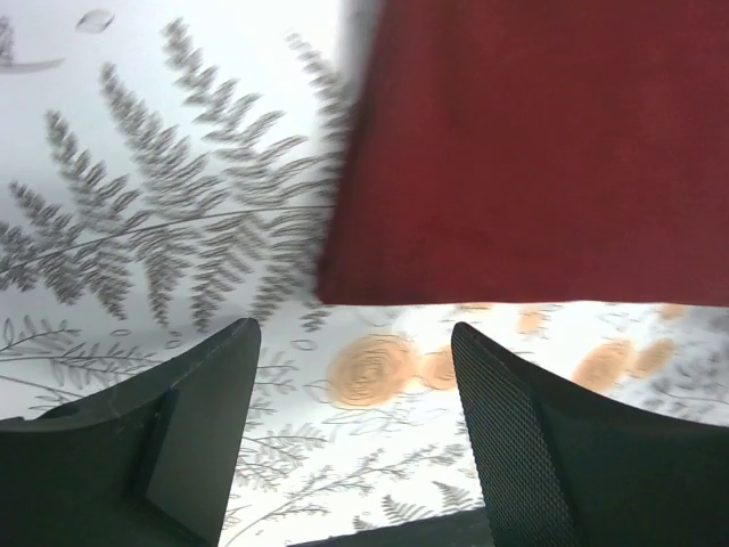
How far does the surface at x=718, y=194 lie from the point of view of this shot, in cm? The depth is 19.5 cm.
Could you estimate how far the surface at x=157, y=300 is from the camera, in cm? Depth: 14.0 cm.
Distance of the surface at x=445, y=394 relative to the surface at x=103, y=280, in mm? Looks like 153 mm.
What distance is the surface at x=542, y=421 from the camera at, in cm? The camera is 7.6 cm from the surface at x=542, y=421.
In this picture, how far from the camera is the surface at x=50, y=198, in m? The surface at x=50, y=198 sits about 0.117 m away.
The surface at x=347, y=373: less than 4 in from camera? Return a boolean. False
